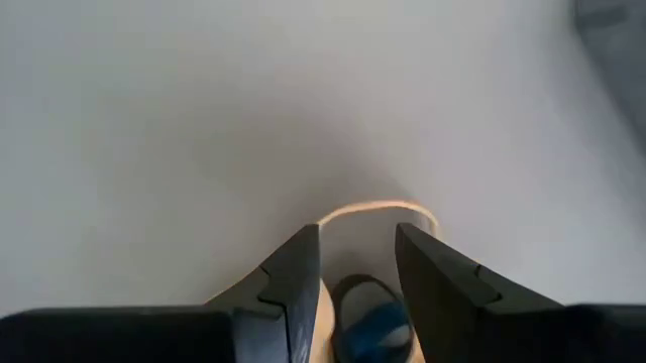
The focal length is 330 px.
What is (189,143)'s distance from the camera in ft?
0.413

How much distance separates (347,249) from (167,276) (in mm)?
78

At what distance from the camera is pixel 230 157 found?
0.129m

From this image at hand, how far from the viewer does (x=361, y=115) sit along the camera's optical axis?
130 mm

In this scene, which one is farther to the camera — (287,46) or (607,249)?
(607,249)

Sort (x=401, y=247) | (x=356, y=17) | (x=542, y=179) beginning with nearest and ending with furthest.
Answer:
(x=401, y=247) → (x=356, y=17) → (x=542, y=179)

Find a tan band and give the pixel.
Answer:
(378, 205)

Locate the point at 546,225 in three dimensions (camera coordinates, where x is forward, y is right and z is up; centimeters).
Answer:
(15.2, 10.2, -2.0)

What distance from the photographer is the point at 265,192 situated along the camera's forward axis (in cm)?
13.4

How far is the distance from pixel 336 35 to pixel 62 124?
10.6 centimetres

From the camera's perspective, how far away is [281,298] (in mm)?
61

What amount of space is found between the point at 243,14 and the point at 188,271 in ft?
0.344

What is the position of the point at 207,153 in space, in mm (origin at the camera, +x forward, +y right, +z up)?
(128, -47, 11)

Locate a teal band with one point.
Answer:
(372, 325)

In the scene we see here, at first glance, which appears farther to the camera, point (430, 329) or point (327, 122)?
point (327, 122)

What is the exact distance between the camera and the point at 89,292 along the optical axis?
137 millimetres

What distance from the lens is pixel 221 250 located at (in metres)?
0.139

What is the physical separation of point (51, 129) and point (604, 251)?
0.807ft

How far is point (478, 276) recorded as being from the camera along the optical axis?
6.9 centimetres
